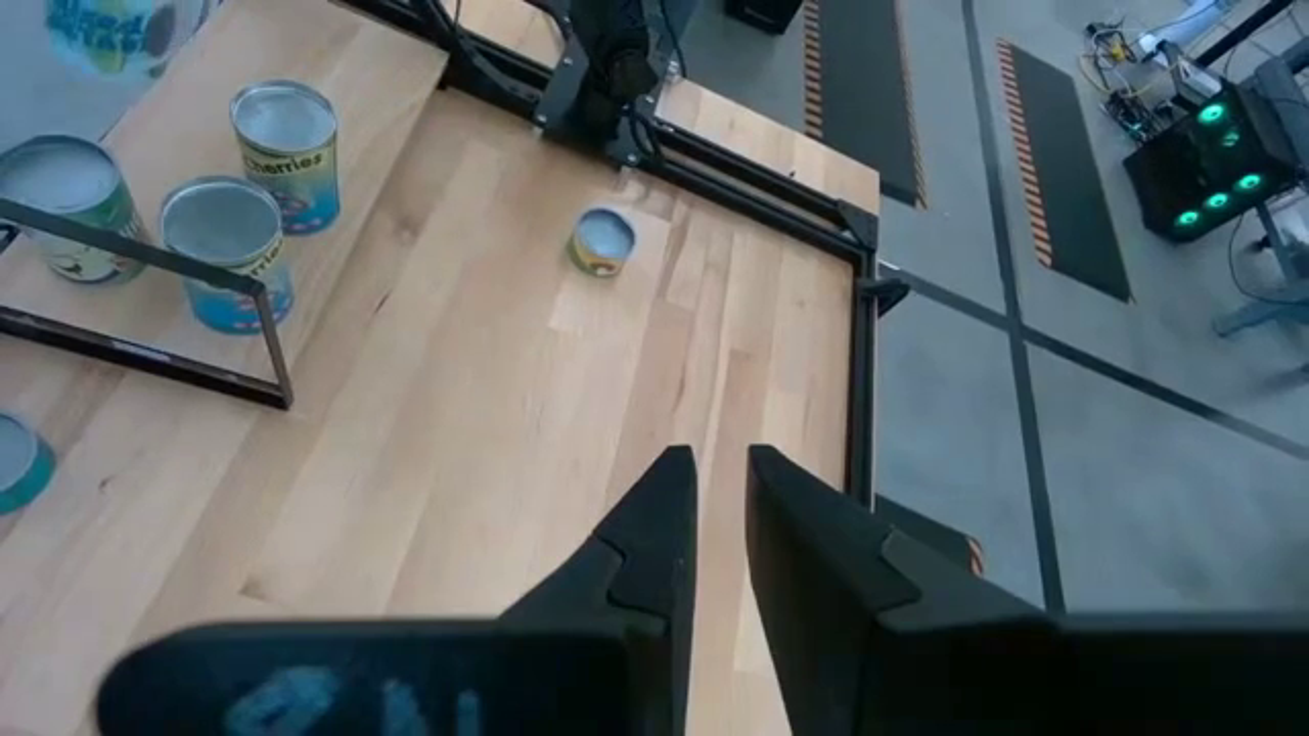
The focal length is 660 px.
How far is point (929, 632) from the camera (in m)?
0.05
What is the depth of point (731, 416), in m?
0.67
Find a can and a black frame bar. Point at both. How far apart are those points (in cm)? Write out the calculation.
Can: pixel (283, 119), depth ≈ 46.9 cm
Black frame bar: pixel (25, 326), depth ≈ 47.2 cm
Offset in the image plane ≈ 23.9 cm
Depth offset = 47.2 − 46.9 = 0.3 cm
Straight-line distance = √(offset in the image plane² + depth offset²) = √(23.9² + 0.3²) = 23.9 cm
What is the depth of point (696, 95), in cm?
87.3
